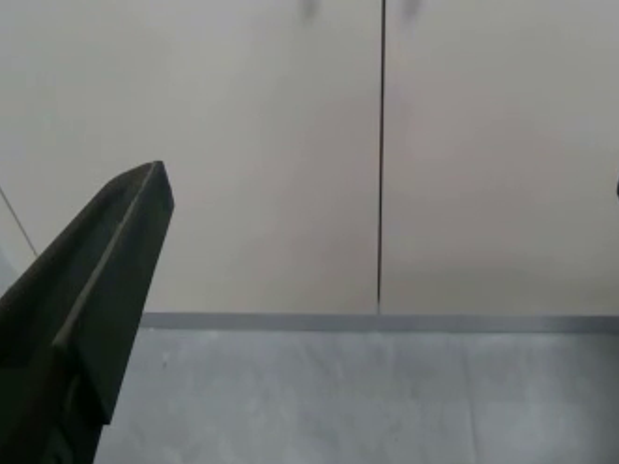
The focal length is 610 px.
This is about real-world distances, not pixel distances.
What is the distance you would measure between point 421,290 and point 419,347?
0.143 meters

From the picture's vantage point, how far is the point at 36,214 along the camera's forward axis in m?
0.662

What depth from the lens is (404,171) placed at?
1.912 feet

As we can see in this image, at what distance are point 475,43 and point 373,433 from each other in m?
0.492

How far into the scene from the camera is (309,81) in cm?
51.6

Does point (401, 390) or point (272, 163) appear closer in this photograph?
point (272, 163)

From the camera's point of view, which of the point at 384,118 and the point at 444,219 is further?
the point at 444,219

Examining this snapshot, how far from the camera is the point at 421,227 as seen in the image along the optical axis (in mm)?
638

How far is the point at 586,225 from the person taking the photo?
0.616 metres

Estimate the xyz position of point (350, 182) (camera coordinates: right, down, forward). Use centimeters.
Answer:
(4.1, -4.9, 59.9)

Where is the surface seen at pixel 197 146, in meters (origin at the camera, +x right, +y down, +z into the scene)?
(-0.105, -0.081, 0.580)

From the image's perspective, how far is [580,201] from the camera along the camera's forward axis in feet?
1.944

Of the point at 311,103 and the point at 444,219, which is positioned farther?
the point at 444,219

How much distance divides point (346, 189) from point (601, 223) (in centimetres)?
26.8

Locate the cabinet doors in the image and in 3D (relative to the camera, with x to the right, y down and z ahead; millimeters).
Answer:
[384,68], at (63, -138, 506)

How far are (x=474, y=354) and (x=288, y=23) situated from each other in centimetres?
53.2

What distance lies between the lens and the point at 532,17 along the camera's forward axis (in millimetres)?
455

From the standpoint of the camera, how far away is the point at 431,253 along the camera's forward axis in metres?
0.667
